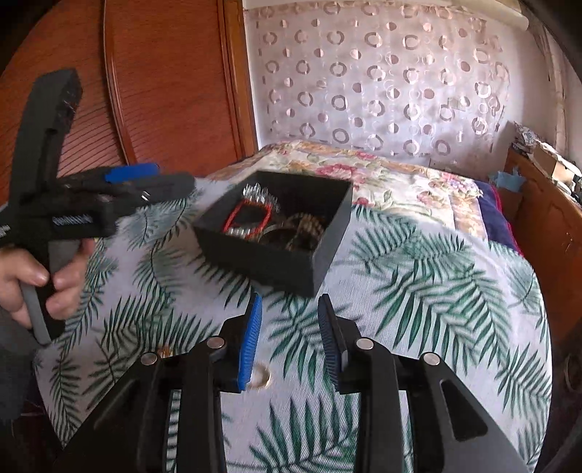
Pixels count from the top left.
From where the camera is, is the wooden headboard at (163,91) the more distant one compared to the silver hair comb at (258,192)? (yes/no)
yes
From this vantage point, how far off is the spot at pixel (382,288)? Roughly is fine.
Looks like 19 centimetres.
The black open box at (276,258) — depth? Roughly is fine.
Roughly 17 centimetres from the viewpoint.
Ranking the spot at pixel (121,114) and the spot at pixel (404,141) by distance from the camera, which comes out farther?
It would be the spot at pixel (404,141).
What distance separates the spot at pixel (399,322) from the camera? Roughly is fine.
The camera is 17 centimetres from the spot at pixel (399,322).
distance camera the spot at pixel (114,149)
Roughly is fine.
The depth is 64 centimetres.
